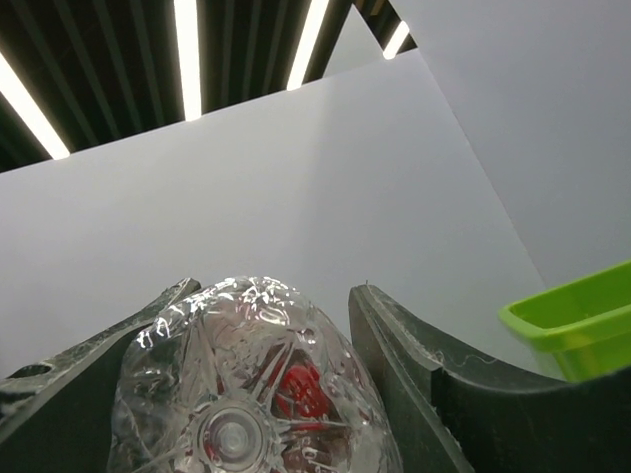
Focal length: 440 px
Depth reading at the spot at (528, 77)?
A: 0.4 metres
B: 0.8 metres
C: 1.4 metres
B: 0.8 metres

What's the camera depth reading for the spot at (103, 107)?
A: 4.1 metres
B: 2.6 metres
B: 2.6 metres

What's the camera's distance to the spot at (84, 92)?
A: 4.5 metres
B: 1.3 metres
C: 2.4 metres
C: 2.4 metres

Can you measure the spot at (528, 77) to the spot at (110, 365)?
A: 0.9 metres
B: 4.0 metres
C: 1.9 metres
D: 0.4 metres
A: 0.9 metres

